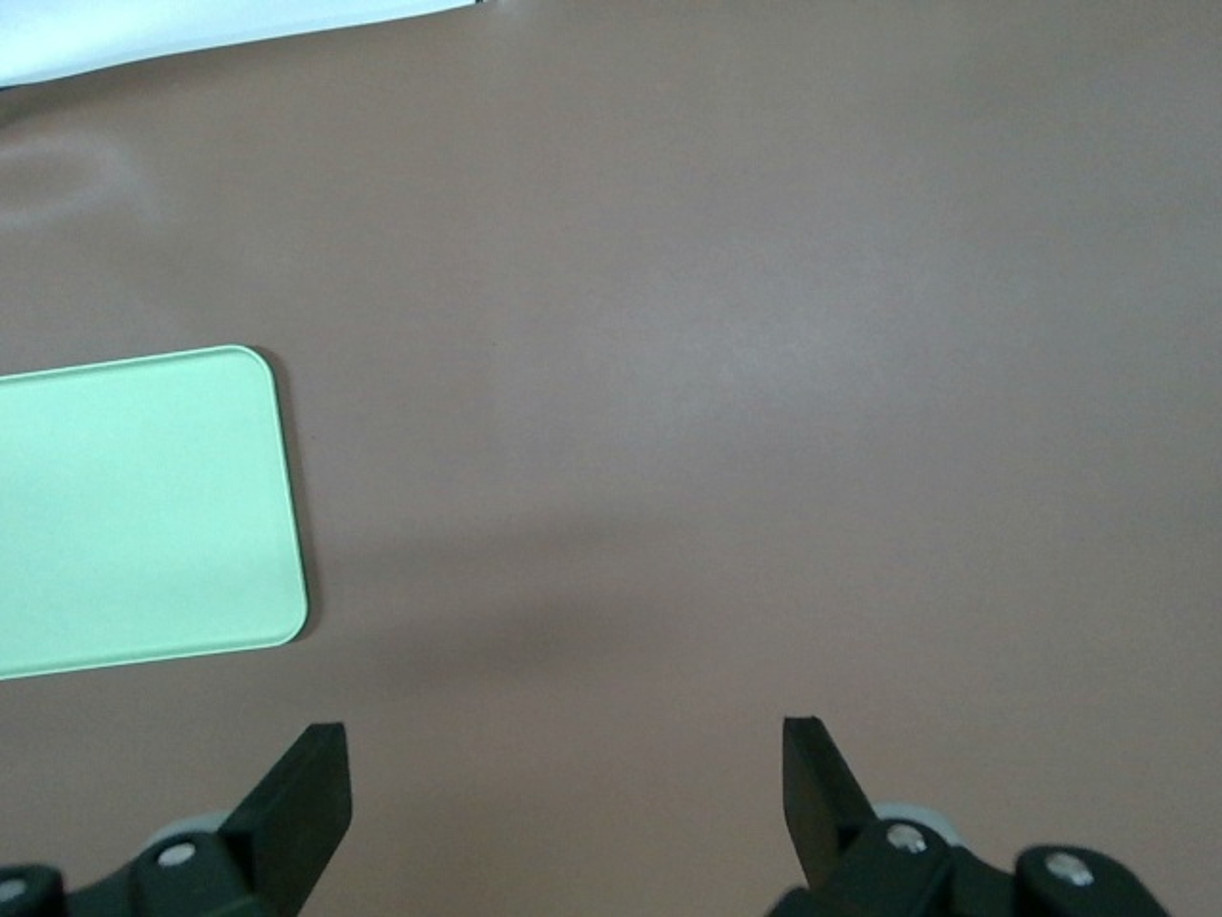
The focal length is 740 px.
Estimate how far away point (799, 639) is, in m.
0.64
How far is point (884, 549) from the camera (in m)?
0.63
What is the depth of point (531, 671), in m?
0.65
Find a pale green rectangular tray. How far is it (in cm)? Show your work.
Position in the image: (149, 530)
Edges: (119, 361), (156, 658)
Size in the image = √((156 − 119)² + (658 − 361)²) = 299 px
True size ≈ 26.6 cm
Distance = focal length × true size / size in the image = 740 × 26.6 / 299 = 65.8 cm
